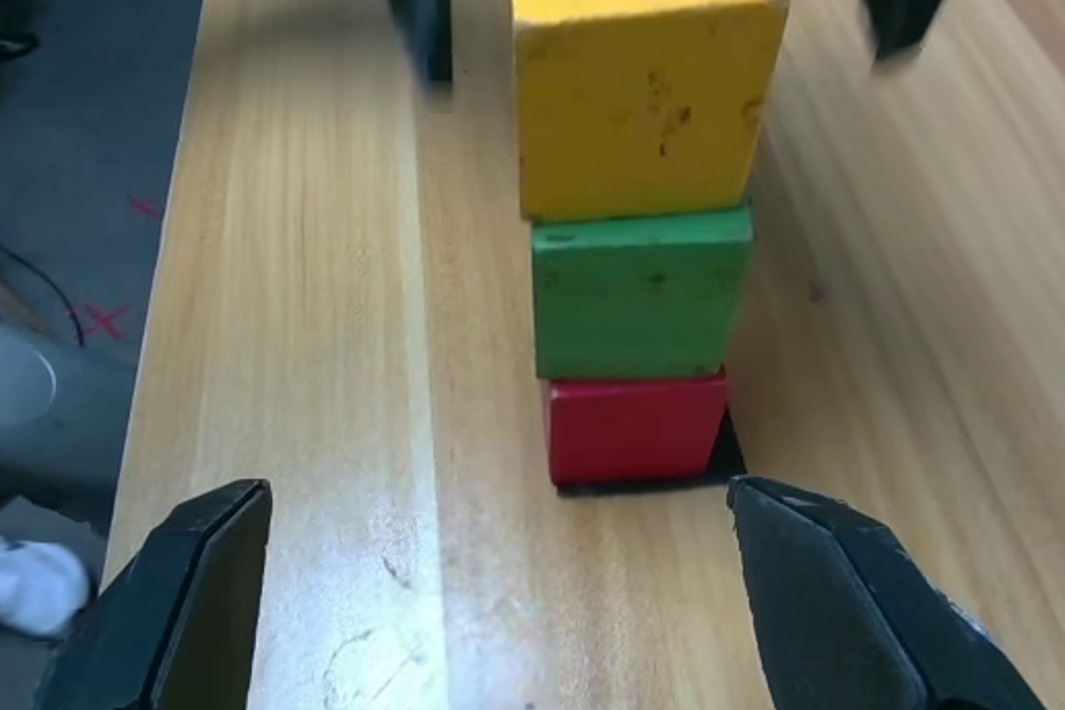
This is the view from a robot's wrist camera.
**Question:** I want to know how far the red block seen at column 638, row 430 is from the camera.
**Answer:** Looking through the camera, the red block seen at column 638, row 430 is about 19.0 cm away.

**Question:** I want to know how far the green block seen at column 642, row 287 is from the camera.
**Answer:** Looking through the camera, the green block seen at column 642, row 287 is about 15.4 cm away.

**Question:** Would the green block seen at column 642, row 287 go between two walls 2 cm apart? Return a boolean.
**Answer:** false

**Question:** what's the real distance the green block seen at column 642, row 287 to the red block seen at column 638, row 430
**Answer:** The straight-line distance between the green block seen at column 642, row 287 and the red block seen at column 638, row 430 is 4.5 cm.

